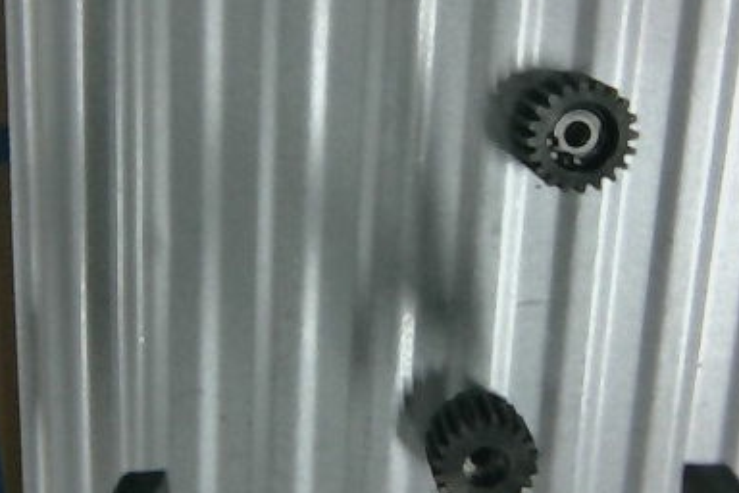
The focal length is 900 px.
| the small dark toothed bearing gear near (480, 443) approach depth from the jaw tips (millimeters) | 22 |
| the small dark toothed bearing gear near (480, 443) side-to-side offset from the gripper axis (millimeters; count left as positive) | -14 |
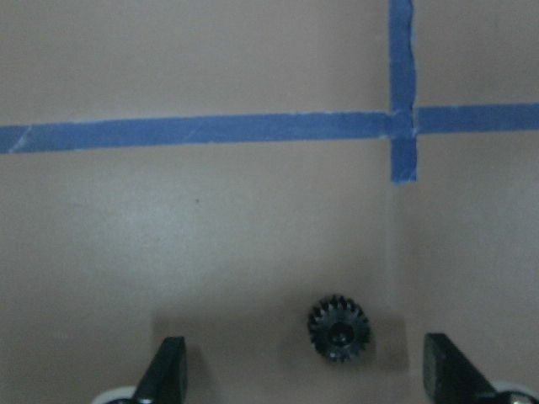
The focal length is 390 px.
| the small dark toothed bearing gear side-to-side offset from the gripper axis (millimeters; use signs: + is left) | -12 |
